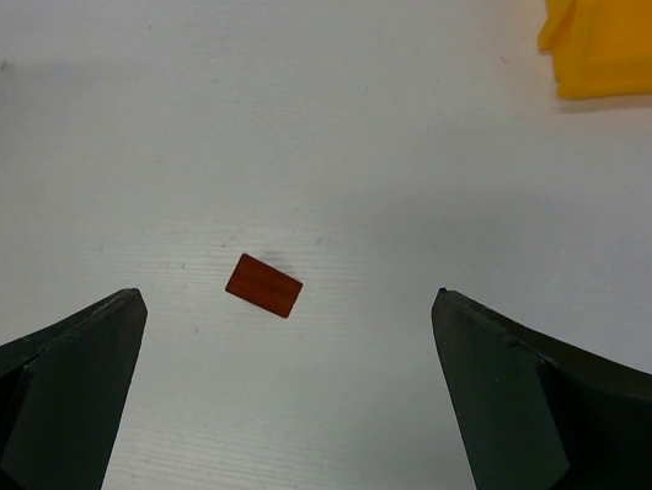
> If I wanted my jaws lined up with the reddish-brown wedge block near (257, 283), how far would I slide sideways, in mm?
Left: 20 mm
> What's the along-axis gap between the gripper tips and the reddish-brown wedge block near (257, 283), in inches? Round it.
5 in
